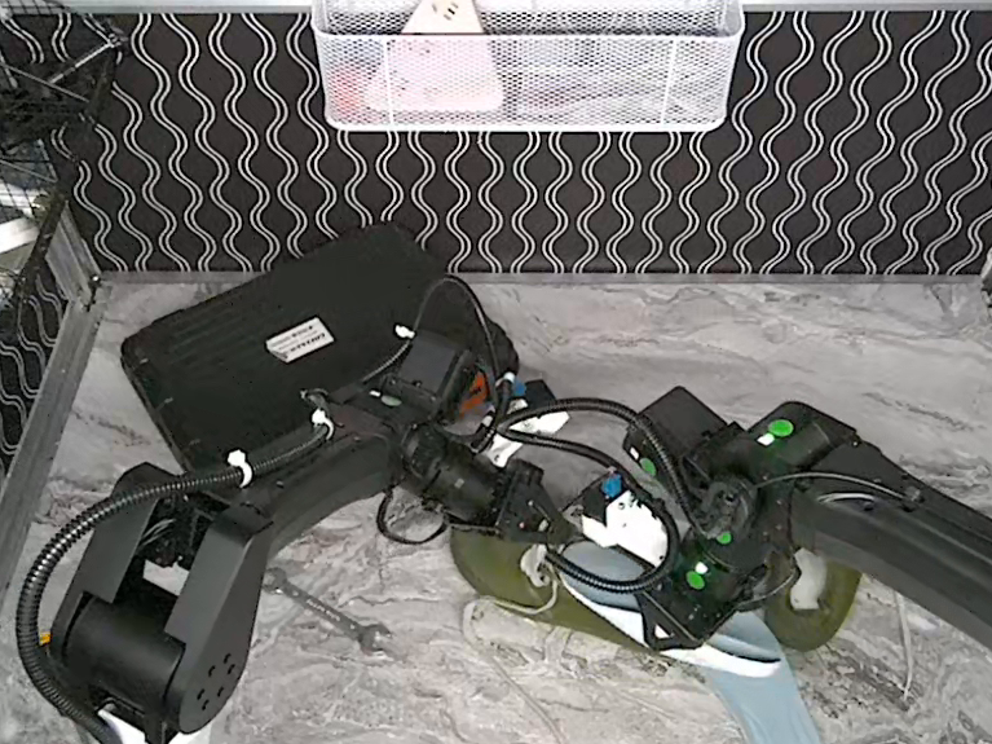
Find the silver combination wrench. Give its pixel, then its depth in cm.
(373, 634), 93.1 cm
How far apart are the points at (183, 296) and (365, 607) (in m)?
0.500
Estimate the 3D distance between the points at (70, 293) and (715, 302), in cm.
83.1
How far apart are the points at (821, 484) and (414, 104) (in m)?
0.548
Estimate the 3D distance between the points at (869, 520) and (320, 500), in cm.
33.5
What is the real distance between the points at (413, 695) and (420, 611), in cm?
8.3
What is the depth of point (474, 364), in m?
0.817
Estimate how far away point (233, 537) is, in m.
0.515
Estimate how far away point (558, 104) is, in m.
0.919
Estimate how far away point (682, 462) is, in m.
0.658
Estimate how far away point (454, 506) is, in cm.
81.7
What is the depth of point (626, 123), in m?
0.933
